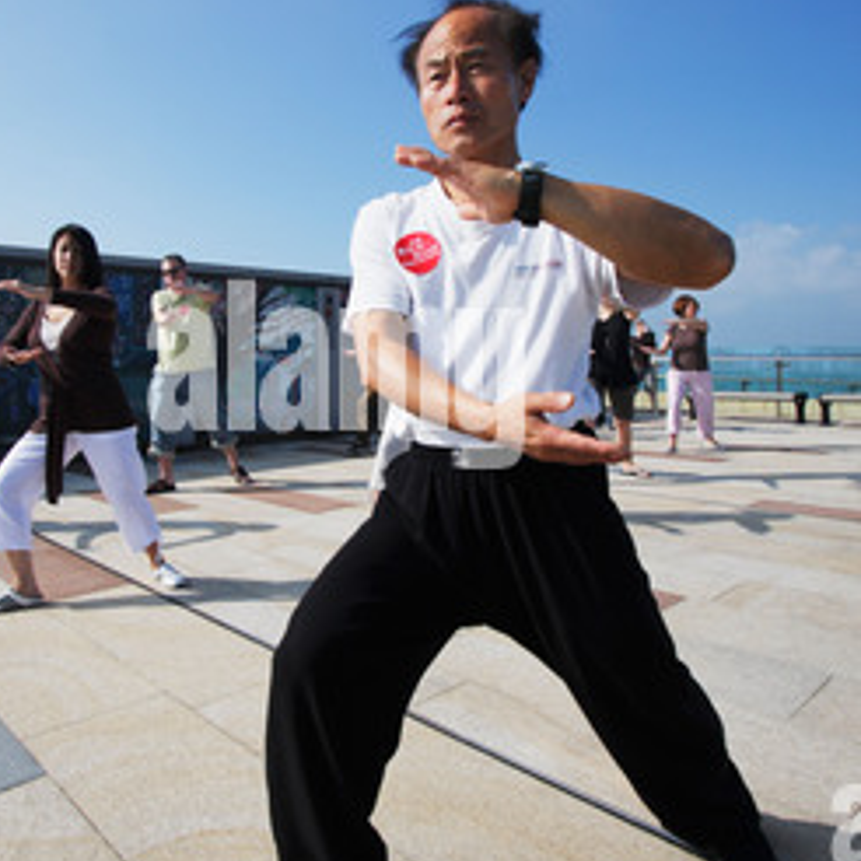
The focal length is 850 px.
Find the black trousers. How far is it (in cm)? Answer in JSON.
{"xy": [414, 610], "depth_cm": 135.2}
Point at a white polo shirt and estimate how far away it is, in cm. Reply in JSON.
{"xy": [484, 302], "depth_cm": 139.3}
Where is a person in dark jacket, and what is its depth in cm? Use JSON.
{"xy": [68, 418], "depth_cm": 299.1}
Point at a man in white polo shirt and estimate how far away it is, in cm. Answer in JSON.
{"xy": [488, 491], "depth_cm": 135.7}
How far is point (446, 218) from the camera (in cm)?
143.4
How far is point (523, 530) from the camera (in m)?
1.34
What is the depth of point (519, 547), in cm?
134.7
